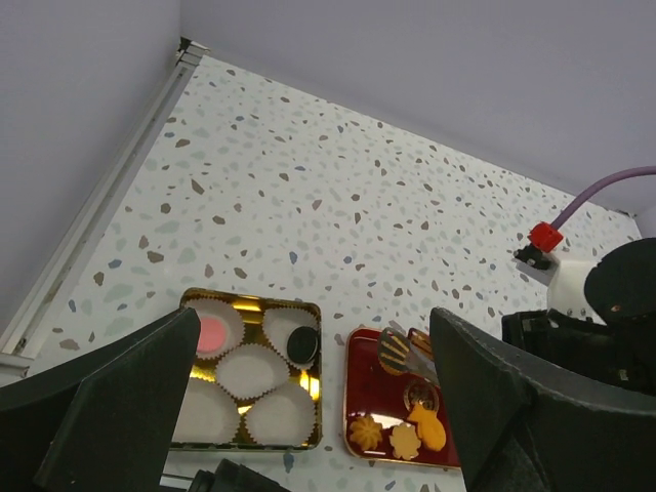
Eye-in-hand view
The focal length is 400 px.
### Toward the gold tray located at (251,306): must the red tray located at (381,395) shift left or right in the frame?
Left.

### Which direction, right or left, gets the gold tray located at (251,306) over to the cookie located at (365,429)?
Right.

### If the gold tray located at (251,306) is your reference, is the cookie up or down in this image?
Down.

### To head to the red tray located at (381,395), should the gold tray located at (251,306) move down or up in the image?
Down.

